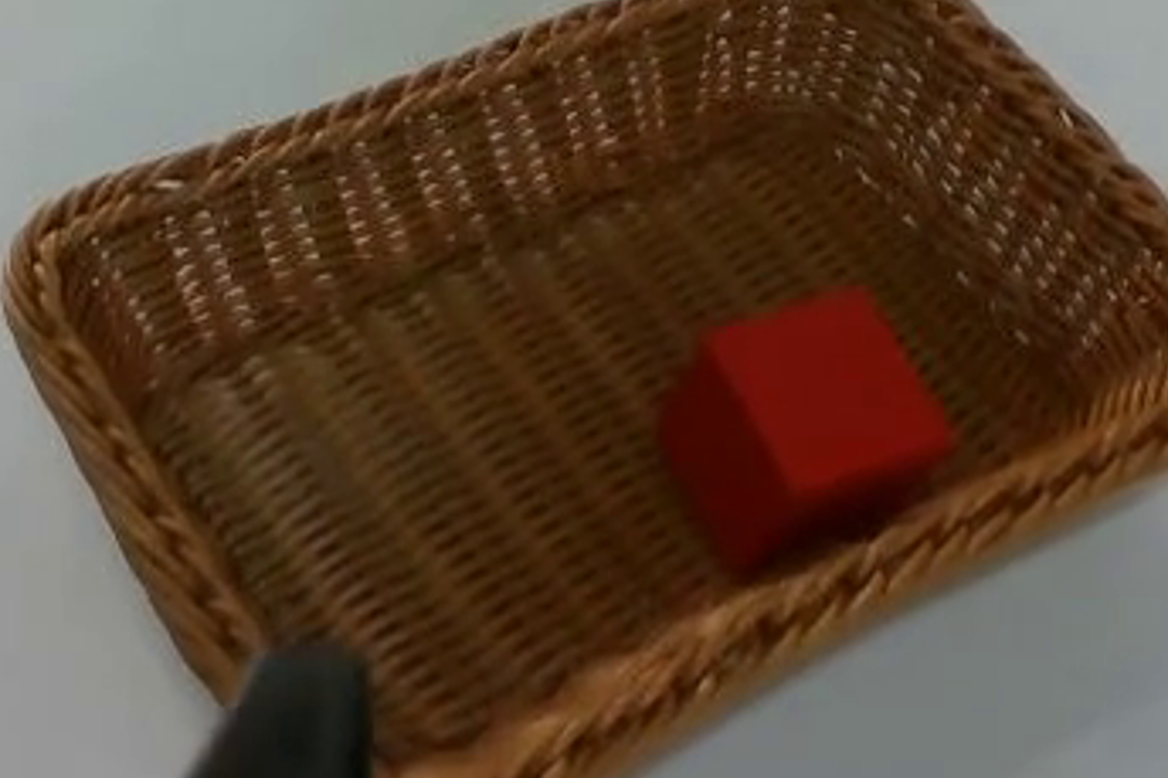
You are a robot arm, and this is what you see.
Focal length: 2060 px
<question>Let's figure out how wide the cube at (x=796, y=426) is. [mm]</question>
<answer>approximately 68 millimeters</answer>
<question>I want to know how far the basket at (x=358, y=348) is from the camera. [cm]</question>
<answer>approximately 57.0 centimeters</answer>
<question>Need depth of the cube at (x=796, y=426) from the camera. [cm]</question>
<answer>approximately 50.0 centimeters</answer>
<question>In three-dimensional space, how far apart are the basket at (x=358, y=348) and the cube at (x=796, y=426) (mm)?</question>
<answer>approximately 129 millimeters</answer>
